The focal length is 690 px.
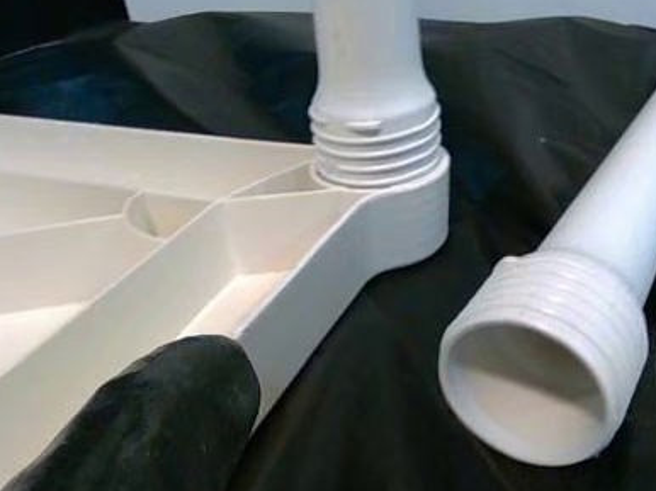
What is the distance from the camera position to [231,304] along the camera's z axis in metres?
0.242

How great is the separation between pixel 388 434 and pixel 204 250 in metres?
0.093

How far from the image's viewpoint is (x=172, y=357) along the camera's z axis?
0.088 metres

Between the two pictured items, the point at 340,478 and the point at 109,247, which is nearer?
the point at 340,478

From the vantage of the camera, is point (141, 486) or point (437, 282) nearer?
point (141, 486)

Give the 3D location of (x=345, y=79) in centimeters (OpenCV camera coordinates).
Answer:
(0.6, -5.4, 22.4)

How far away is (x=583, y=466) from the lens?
173 mm

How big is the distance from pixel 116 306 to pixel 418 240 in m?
0.110

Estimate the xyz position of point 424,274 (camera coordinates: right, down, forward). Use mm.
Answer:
(38, 11, 266)

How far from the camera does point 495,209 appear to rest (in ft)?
0.983

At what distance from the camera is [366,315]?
24.4 cm

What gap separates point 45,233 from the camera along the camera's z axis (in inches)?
10.20

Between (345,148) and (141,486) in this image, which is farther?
(345,148)

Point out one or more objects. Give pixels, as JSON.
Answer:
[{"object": "loose leg", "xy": [599, 269]}]

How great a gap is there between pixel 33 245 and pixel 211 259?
6.8 cm

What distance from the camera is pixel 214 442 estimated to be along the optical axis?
0.277 feet

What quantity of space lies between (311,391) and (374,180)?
73 mm

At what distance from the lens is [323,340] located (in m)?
0.231
